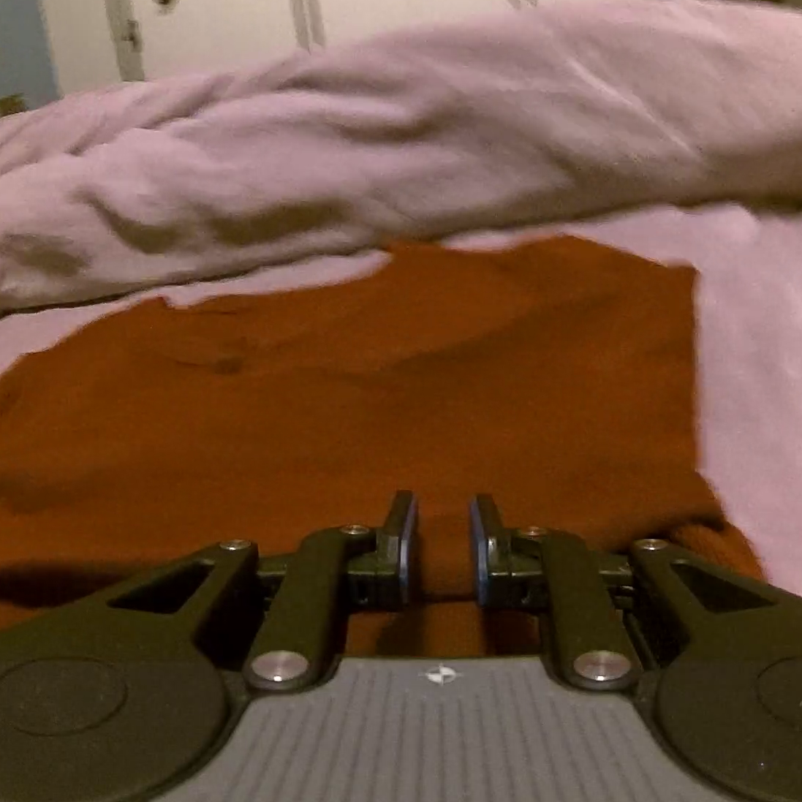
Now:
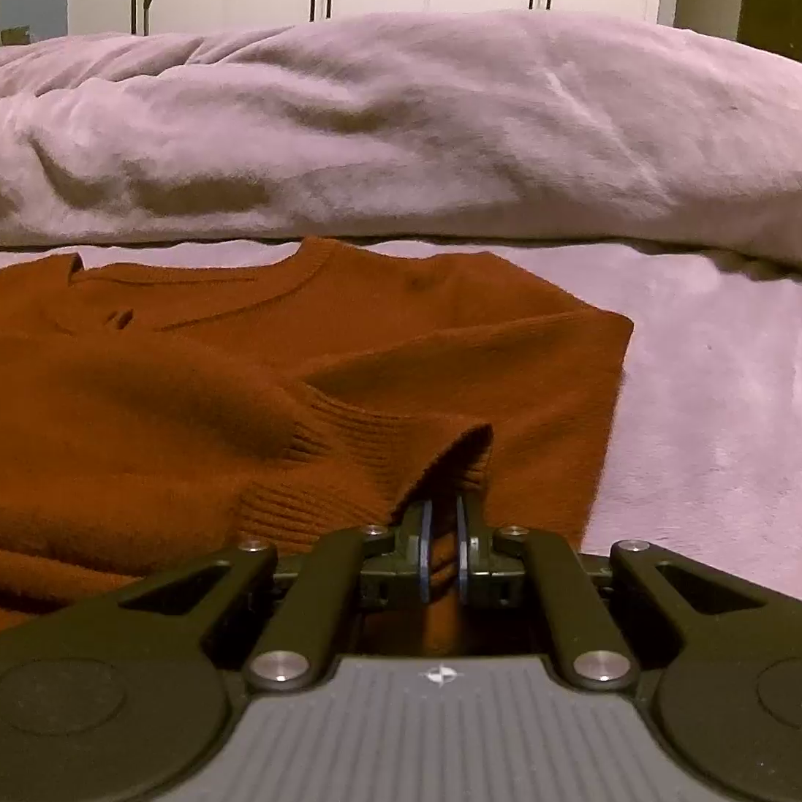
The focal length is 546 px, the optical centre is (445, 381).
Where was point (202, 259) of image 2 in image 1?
[290, 280]
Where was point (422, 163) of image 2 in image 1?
[480, 160]
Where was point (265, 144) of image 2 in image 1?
[328, 165]
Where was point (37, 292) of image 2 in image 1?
[140, 335]
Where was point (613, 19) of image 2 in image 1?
[618, 0]
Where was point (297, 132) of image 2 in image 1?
[355, 150]
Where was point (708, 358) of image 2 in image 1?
[764, 296]
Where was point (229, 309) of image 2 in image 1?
[344, 319]
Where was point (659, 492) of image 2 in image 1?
[751, 411]
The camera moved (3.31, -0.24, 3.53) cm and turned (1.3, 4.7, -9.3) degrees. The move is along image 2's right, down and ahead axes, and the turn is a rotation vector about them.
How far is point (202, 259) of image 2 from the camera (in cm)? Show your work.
In image 1: (290, 280)
Lens distortion: too large to triangulate
Estimated depth ≈ 32.2 cm
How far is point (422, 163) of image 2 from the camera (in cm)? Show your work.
In image 1: (480, 160)
Lens distortion: too large to triangulate
Estimated depth ≈ 33.5 cm
